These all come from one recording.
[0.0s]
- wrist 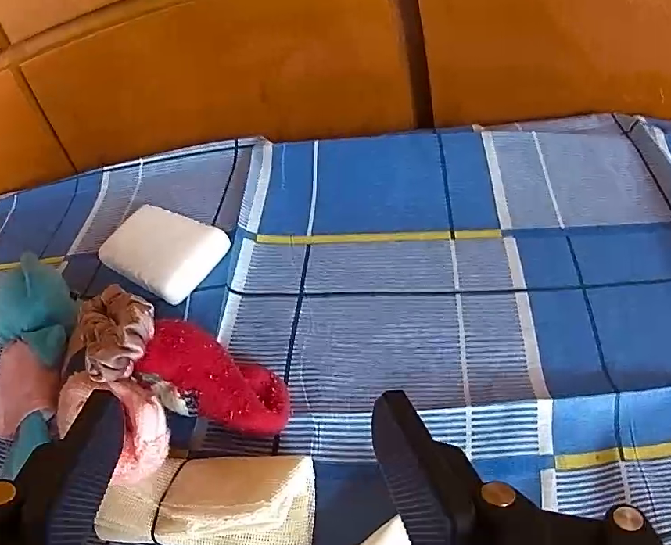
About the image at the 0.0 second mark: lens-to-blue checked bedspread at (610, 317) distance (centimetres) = 24.4
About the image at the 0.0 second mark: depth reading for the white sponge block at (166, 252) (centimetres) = 30.1
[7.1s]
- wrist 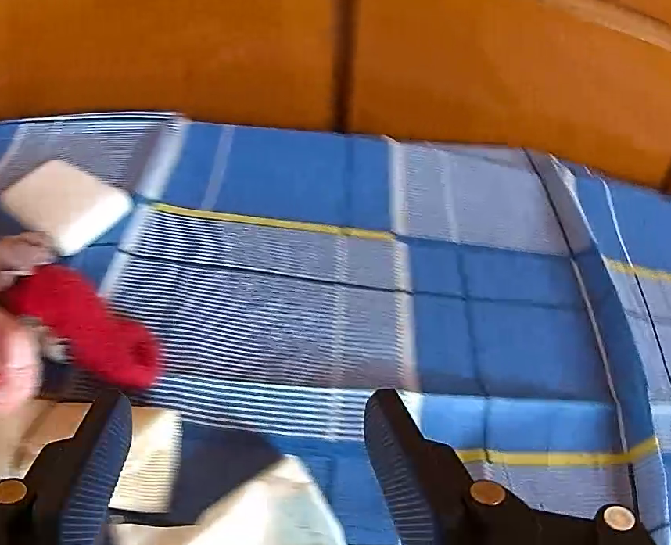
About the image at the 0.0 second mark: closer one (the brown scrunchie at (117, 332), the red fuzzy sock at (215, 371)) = brown scrunchie
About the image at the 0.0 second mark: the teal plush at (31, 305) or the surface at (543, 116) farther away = surface at (543, 116)
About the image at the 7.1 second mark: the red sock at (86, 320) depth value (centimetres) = 20.1
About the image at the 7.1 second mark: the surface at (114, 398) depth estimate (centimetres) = 9.7
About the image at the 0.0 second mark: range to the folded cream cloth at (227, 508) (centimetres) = 16.5
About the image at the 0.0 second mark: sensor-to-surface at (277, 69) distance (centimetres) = 38.8
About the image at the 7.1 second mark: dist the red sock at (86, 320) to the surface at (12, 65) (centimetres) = 35.6
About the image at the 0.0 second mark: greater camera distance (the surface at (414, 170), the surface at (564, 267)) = surface at (414, 170)
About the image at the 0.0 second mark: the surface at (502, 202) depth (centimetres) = 31.5
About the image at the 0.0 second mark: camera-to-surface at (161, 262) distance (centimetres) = 29.6
